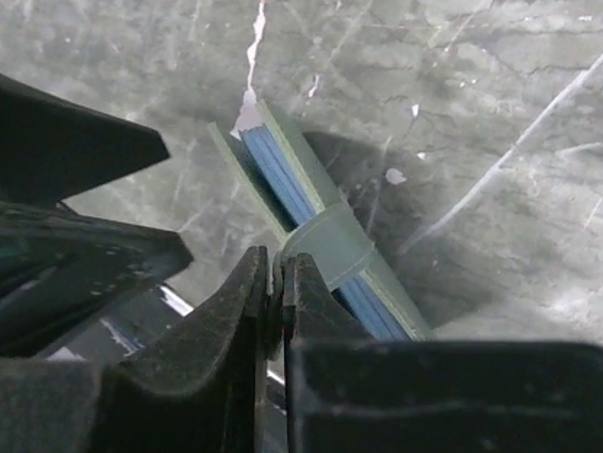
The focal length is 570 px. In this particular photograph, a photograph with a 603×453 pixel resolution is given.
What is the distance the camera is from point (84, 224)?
0.172 m

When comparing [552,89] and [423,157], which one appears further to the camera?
[423,157]

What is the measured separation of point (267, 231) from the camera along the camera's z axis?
11.25 inches

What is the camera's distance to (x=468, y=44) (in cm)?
19.5

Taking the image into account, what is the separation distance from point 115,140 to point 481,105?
0.146m

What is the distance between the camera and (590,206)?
18.7 cm

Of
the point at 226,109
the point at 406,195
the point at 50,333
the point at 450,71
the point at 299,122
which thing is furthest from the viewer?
the point at 226,109

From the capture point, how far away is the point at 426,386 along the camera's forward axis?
3.3cm

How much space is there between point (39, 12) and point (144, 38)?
10.4 centimetres

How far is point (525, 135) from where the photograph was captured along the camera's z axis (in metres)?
0.193

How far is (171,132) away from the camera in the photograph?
308mm

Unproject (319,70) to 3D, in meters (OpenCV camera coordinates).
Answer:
(0.008, -0.066, 0.237)

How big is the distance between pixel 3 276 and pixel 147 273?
0.135 ft

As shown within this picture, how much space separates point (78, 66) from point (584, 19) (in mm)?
286

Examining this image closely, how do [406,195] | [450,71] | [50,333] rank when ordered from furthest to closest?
1. [406,195]
2. [450,71]
3. [50,333]

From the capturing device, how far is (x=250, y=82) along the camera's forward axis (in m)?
0.263

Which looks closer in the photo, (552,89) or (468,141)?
(552,89)

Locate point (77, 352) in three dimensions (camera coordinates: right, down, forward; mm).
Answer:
(-173, 96, 446)

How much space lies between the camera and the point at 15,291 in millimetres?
167

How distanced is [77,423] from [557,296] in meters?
0.196

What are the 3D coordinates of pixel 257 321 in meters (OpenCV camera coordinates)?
(-0.009, 0.019, 0.117)

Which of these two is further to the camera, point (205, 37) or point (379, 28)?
point (205, 37)

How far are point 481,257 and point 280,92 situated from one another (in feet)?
0.368
